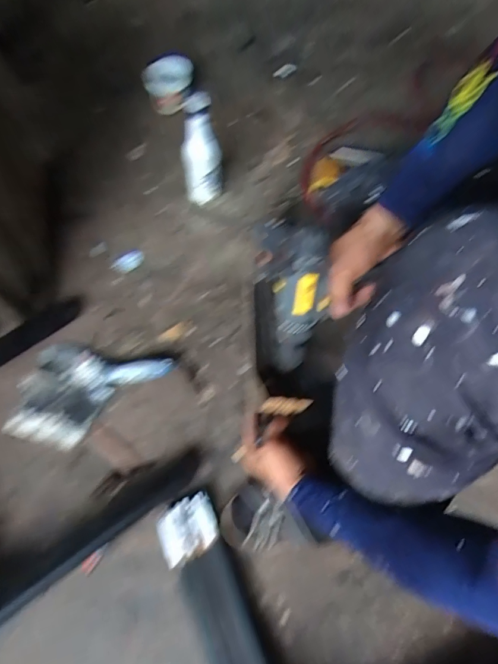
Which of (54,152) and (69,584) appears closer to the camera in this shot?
(69,584)

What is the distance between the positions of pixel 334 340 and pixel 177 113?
26.68 inches

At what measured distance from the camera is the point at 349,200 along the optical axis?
0.581 metres

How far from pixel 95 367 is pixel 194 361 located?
16.4cm

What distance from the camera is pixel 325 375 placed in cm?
69.3

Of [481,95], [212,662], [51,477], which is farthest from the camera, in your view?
[51,477]

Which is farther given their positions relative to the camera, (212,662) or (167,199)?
(167,199)

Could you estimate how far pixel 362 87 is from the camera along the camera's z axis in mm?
1011

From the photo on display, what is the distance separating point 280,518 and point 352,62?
3.646ft

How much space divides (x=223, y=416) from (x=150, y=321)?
8.47 inches

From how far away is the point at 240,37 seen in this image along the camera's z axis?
46.16 inches

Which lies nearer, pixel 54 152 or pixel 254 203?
pixel 254 203

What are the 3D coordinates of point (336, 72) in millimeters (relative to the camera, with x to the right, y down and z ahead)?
(227, -674, 1005)

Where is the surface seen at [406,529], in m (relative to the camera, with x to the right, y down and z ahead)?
(0.151, 0.190, 0.373)

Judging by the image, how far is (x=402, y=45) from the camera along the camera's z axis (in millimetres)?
1092

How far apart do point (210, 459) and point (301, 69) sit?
99.4 cm

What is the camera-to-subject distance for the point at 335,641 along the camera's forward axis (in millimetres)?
517

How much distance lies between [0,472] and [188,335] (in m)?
0.362

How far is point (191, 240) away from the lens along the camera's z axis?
30.64 inches

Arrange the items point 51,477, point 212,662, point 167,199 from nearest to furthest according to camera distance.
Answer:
point 212,662 → point 51,477 → point 167,199

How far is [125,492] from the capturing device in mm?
577

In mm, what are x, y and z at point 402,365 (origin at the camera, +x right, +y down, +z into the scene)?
(93, 20, 235)

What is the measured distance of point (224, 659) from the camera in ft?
1.599
